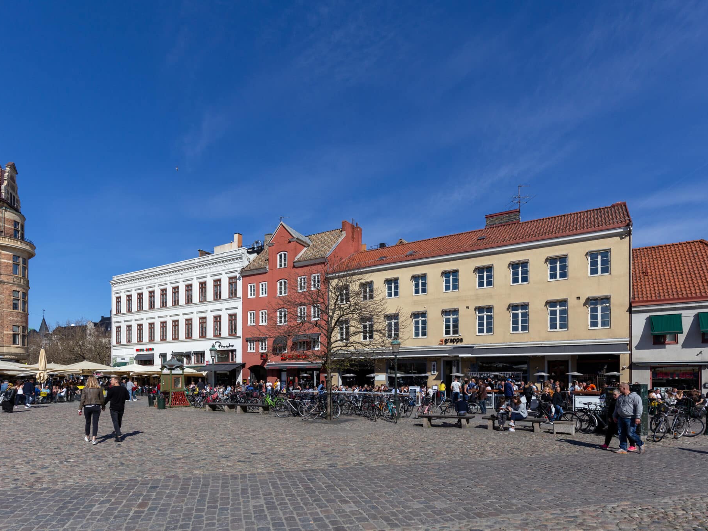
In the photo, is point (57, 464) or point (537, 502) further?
point (57, 464)

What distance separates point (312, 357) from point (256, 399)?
6.41 m

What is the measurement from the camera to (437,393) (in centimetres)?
2757

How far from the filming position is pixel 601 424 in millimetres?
15700

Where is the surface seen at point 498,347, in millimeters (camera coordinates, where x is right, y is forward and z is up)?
(8221, 29835, -4641)

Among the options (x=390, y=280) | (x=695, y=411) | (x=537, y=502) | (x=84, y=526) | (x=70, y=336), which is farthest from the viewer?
(x=70, y=336)

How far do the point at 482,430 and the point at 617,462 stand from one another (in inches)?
241

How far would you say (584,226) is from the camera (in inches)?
1150

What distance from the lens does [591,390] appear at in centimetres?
2089

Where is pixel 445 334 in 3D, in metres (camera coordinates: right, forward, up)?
(5.65, 32.42, -4.28)

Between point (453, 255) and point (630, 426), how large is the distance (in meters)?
20.7

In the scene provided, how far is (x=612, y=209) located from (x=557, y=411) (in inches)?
650

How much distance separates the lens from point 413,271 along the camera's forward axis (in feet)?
113

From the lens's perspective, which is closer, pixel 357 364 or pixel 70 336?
pixel 357 364

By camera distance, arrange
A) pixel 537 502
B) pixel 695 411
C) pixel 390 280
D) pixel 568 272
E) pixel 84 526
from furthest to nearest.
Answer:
pixel 390 280, pixel 568 272, pixel 695 411, pixel 537 502, pixel 84 526

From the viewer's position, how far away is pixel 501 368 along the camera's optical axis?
3016cm

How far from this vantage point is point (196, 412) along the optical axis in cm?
2346

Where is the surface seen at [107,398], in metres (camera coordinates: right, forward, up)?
(-6.13, 13.07, -3.33)

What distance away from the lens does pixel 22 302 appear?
41610 millimetres

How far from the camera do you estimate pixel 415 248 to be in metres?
36.5

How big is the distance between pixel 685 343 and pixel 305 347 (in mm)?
21737

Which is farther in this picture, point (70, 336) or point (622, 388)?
point (70, 336)

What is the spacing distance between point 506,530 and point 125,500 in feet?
17.1
